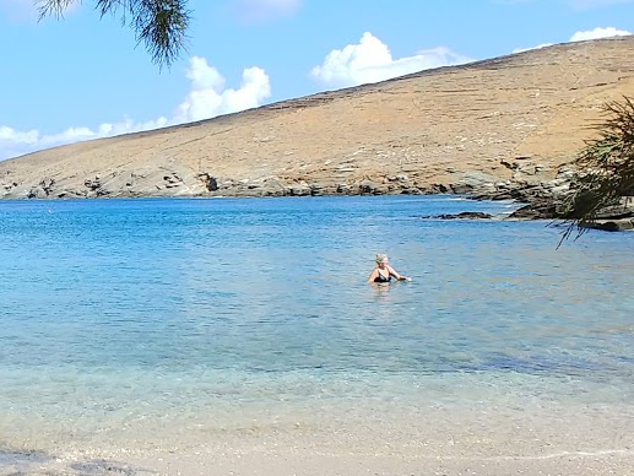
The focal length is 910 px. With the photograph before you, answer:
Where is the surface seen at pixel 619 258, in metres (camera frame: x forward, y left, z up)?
(25.19, -6.97, -0.57)

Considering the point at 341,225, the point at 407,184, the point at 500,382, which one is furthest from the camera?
the point at 407,184

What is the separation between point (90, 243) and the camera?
1376 inches

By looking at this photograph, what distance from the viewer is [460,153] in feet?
242

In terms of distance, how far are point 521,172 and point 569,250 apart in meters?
39.0

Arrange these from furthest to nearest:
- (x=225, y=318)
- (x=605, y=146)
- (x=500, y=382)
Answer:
1. (x=225, y=318)
2. (x=500, y=382)
3. (x=605, y=146)

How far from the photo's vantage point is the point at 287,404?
28.3ft

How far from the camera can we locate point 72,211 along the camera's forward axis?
230 feet

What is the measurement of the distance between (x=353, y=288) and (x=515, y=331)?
5.68m

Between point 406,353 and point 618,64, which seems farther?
point 618,64

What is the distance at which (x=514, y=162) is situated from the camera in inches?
2697

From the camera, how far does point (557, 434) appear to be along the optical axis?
792 centimetres

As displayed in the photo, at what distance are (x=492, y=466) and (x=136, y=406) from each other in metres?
3.16

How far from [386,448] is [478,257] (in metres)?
18.9

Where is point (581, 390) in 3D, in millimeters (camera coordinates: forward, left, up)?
(9651, -2380, -1479)

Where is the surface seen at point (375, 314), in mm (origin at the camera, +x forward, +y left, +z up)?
(14945, -803, -1211)

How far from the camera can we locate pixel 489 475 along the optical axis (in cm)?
667

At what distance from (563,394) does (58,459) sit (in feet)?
16.6

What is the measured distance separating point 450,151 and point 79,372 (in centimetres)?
6669

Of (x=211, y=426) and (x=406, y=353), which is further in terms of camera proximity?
(x=406, y=353)

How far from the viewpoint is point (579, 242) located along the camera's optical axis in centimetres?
3033

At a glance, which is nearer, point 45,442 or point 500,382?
point 45,442

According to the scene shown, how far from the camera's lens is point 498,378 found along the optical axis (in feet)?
33.2
